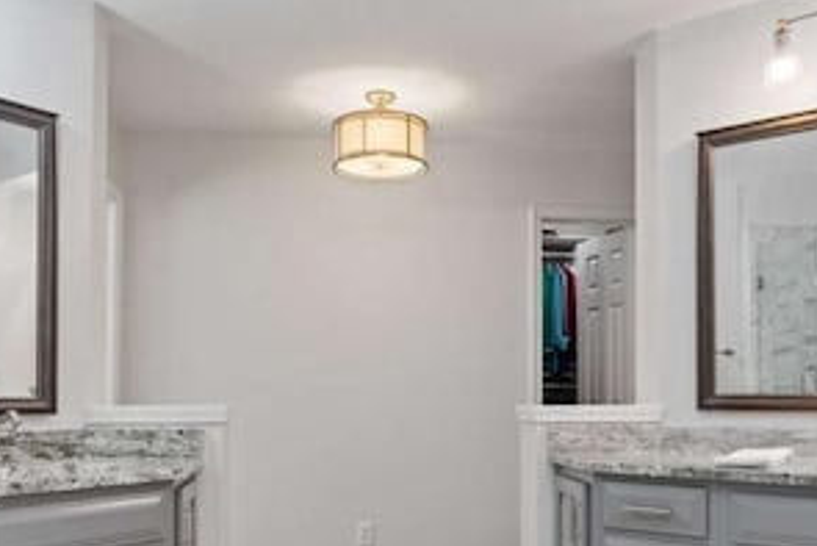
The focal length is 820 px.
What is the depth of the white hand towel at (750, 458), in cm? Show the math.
Endpoints: (715, 459), (794, 457)
Physical size: about 22.9 cm
Size in pixels = sqrt((794 - 715)^2 + (459 - 457)^2) = 79 px
Depth = focal length * physical size / size in pixels = 820 * 22.9 / 79 = 237.7 cm
